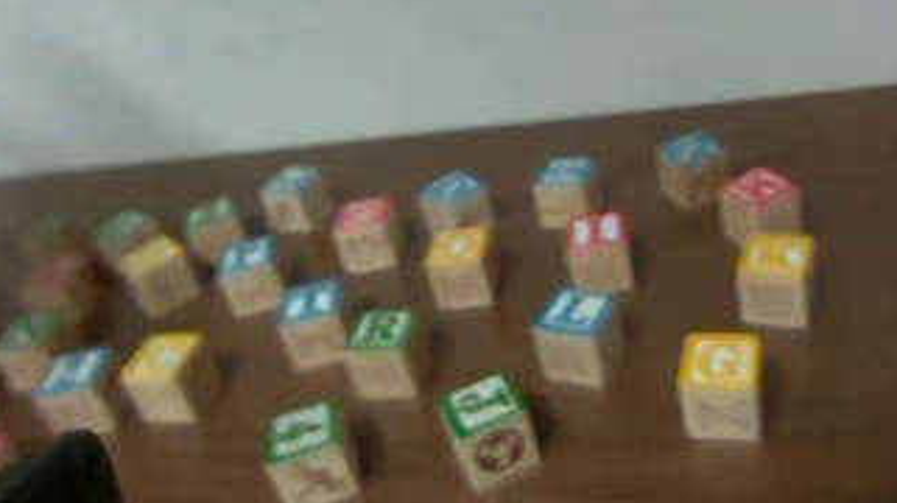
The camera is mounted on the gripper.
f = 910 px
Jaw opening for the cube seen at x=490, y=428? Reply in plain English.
The cube seen at x=490, y=428 is approximately 0.031 m in width.
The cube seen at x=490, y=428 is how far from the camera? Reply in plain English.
The picture puts the cube seen at x=490, y=428 at a depth of 0.356 m.
